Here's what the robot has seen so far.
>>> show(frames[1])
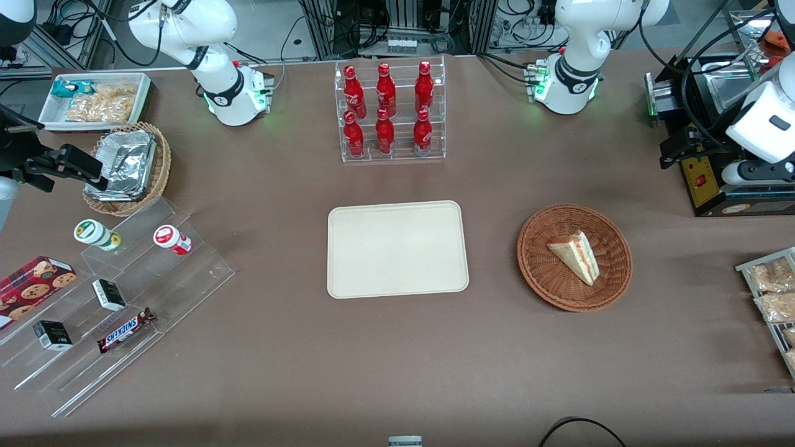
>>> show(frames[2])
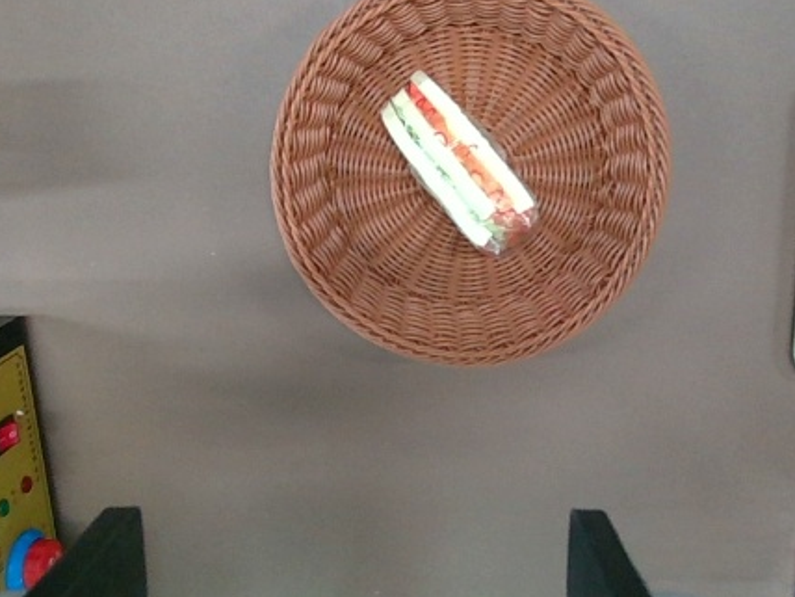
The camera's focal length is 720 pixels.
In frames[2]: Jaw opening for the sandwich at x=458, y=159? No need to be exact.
54 mm

